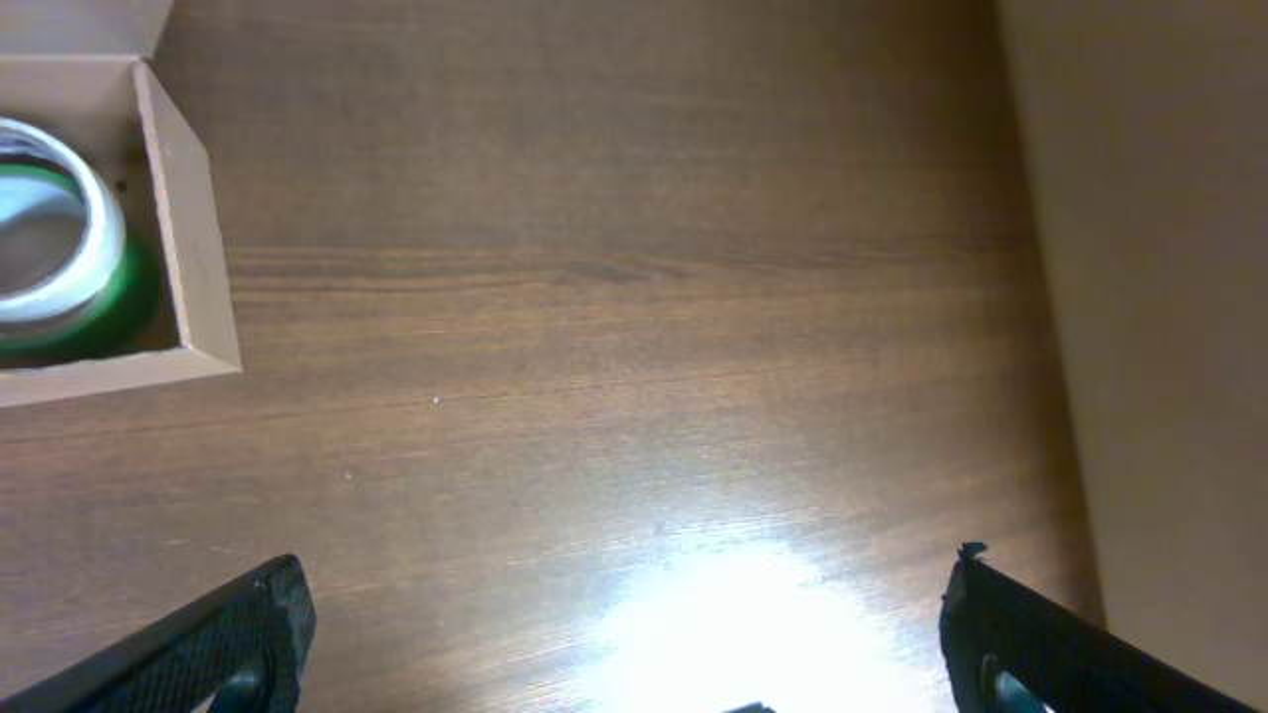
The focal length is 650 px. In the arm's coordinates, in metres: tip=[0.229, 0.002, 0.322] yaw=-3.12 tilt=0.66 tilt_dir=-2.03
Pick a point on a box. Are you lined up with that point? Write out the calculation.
Box: at (82, 90)
Where the gripper would land, going straight down: (452, 481)
Error right in the picture ≈ -0.185 m
Error up in the picture ≈ 0.189 m
Picture right, in the arm's axes = (cos(yaw), sin(yaw)) = (cos(-3.12), sin(-3.12)) = (-1.000, -0.022)
Picture up, in the arm's axes = (-sin(yaw), cos(yaw)) = (0.022, -1.000)
Move = error right * picture right + error up * picture up = -0.185 * (-1.000, -0.022) + 0.189 * (0.022, -1.000) = (0.189, -0.185) m
Target = tip + move = (0.229, 0.002) + (0.189, -0.185) = (0.418, -0.183) m
Length of the move = sqrt(0.189^2 + (-0.185)^2) = 0.264 m
Lined up (within 0.02 m)? 0.264 >= 0.02, so no
